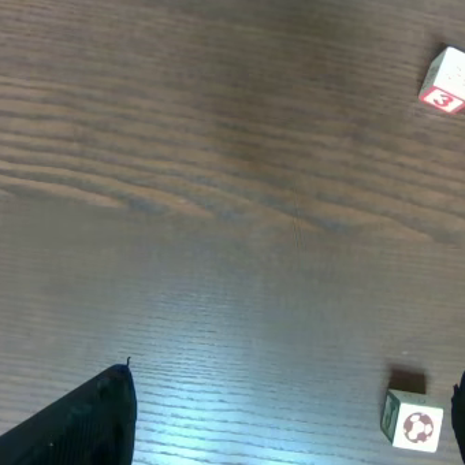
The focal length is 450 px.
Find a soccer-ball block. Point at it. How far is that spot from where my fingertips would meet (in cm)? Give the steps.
Where the fingertips would meet: pixel (291, 390), depth ≈ 9.5 cm
Soccer-ball block: pixel (412, 412), depth ≈ 28.9 cm
Forward = object depth - fingertip depth = 28.9 - 9.5 = 19.4 cm
Right of the fingertips ≈ 7.7 cm
Down from the fingertips ≈ 8.3 cm
Distance = √(forward² + right² + down²) = √(19.4² + 7.7² + 8.3²) = 22.5 cm
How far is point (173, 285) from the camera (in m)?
0.306
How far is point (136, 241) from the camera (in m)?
0.304
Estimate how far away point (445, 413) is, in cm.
32.5
